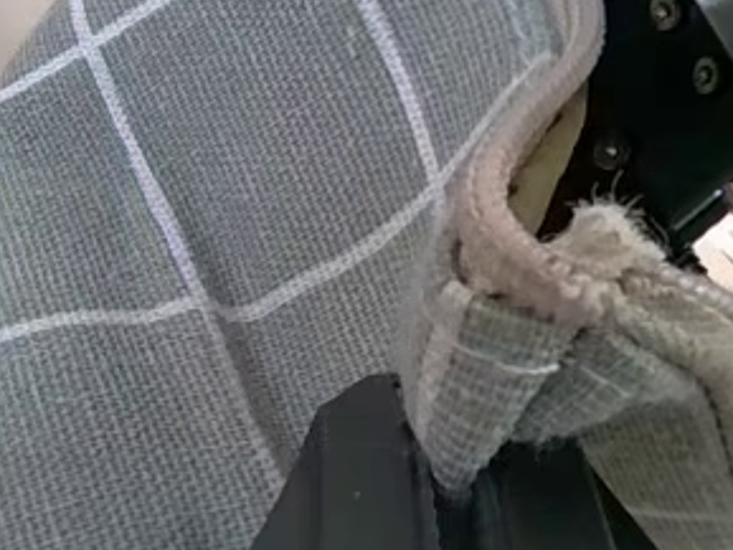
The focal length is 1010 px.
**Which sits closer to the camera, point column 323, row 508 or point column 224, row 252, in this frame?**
point column 323, row 508

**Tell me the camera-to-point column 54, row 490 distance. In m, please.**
0.097 m

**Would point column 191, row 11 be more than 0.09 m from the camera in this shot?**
yep

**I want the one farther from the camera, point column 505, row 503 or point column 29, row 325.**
point column 29, row 325

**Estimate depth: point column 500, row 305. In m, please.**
0.069 m

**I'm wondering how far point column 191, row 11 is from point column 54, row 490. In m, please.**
0.061 m

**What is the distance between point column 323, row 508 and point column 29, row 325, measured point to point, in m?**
0.058 m

